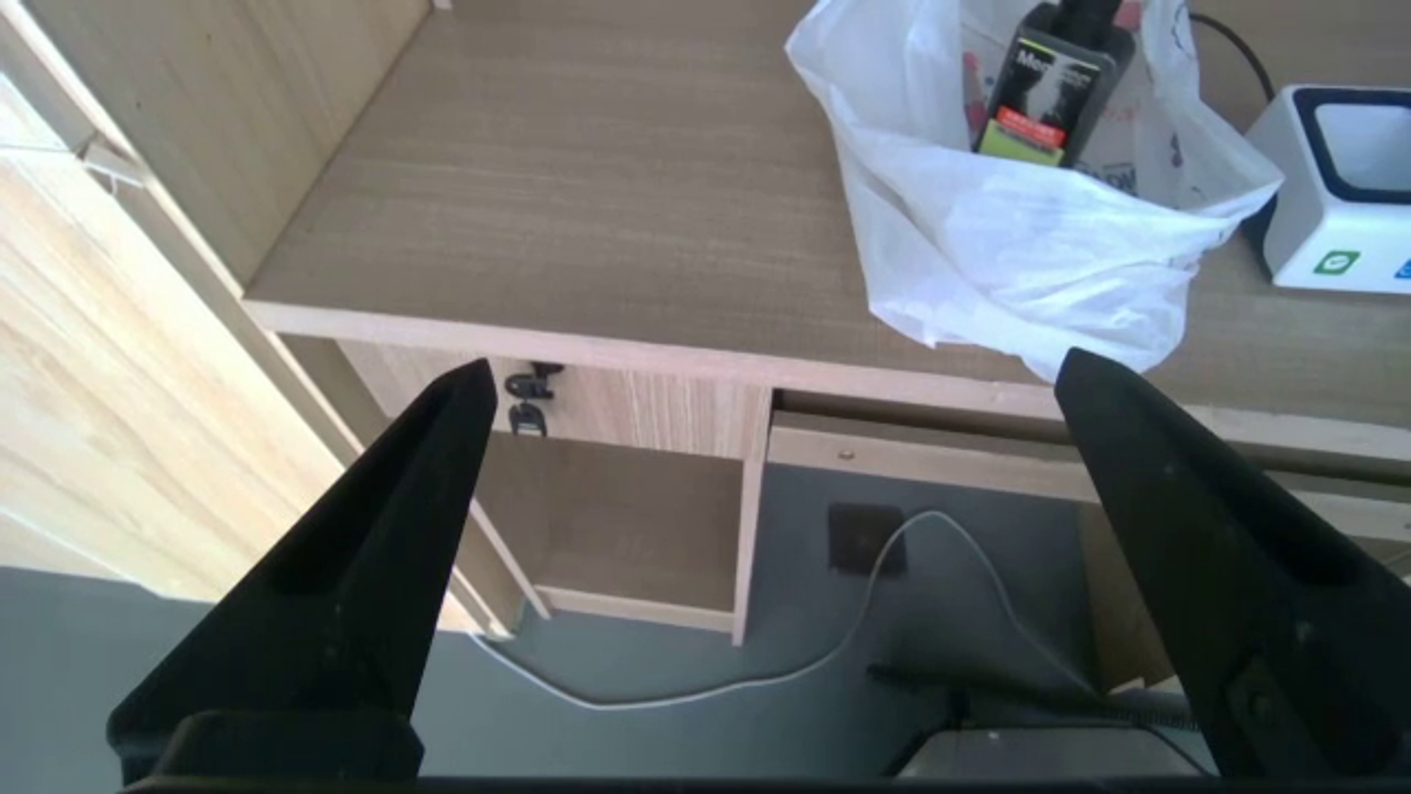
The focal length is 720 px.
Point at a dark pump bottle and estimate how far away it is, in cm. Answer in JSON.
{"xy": [1070, 51], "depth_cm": 36.9}
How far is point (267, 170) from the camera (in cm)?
39.3
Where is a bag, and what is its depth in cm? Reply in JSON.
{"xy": [1030, 261], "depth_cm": 31.5}
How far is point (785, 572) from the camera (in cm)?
95.8
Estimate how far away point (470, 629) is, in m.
0.833
